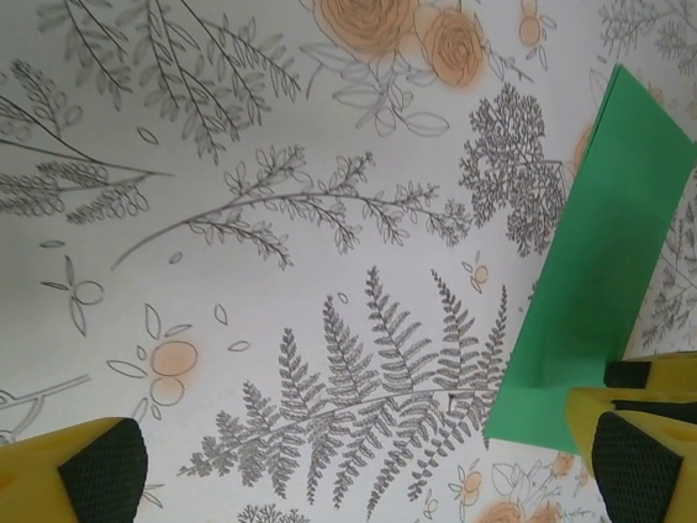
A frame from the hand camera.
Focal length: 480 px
**distance from camera to the paper at x=607, y=271 in metres? Answer in a sentence.**
It's roughly 0.254 m from the lens.

**What's the camera's distance to the spot at pixel x=99, y=485 in metres? Tell me briefly.**
Estimated at 0.080 m.

**The spot at pixel x=512, y=193 is how far from the camera in metres? Tell me briefly.**
Estimated at 0.205 m.

